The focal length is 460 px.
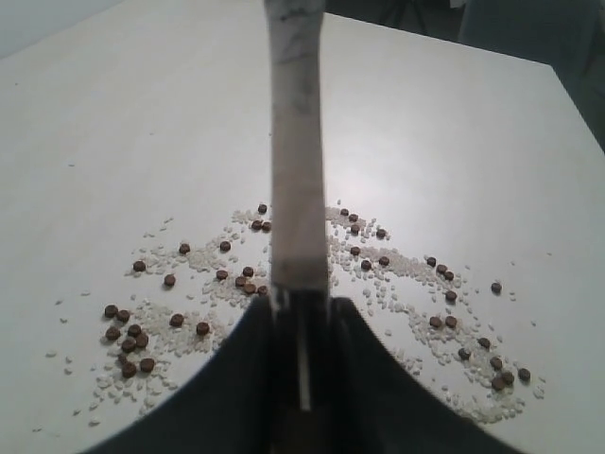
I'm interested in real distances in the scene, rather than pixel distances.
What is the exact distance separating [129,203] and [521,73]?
658 millimetres

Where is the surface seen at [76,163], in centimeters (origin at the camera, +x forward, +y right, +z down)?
(38.6, -18.5, -3.5)

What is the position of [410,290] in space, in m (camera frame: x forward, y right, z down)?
(0.333, 0.079, 0.061)

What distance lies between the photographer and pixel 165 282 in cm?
30.1

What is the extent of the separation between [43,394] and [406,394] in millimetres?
227

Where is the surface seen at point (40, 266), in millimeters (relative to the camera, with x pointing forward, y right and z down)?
(298, -165, 38)

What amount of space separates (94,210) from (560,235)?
0.389 m

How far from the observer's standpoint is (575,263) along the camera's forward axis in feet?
1.274

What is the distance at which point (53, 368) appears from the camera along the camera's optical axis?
0.813ft

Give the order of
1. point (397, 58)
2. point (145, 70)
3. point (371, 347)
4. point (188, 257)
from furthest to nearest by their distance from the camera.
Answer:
point (397, 58) → point (145, 70) → point (188, 257) → point (371, 347)

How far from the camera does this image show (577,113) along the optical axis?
650mm

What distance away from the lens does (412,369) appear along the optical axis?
11.13 inches

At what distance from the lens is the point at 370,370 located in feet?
0.268

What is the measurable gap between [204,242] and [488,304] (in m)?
0.209

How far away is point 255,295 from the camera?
0.306 metres

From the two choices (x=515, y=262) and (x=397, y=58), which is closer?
(x=515, y=262)

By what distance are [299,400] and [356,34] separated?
760 mm

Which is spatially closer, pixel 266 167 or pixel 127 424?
pixel 127 424

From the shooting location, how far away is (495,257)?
0.377 metres

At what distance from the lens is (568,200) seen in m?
0.465

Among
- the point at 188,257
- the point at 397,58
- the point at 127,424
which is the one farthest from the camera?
the point at 397,58

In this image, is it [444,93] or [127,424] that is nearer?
[127,424]

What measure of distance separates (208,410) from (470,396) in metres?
0.249
